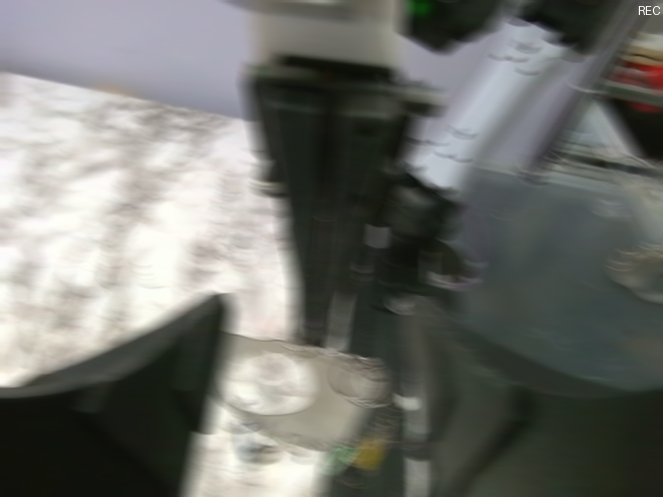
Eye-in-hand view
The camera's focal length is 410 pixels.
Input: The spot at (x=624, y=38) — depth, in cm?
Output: That's 58.7 cm.
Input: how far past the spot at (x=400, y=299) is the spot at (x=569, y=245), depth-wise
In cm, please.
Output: 12.1 cm farther.
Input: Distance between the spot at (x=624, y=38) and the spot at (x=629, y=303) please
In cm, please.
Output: approx 39.1 cm
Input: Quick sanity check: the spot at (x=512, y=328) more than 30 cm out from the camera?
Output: yes
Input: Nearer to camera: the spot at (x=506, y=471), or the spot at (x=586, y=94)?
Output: That would be the spot at (x=506, y=471).
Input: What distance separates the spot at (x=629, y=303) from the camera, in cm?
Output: Its depth is about 60.9 cm.
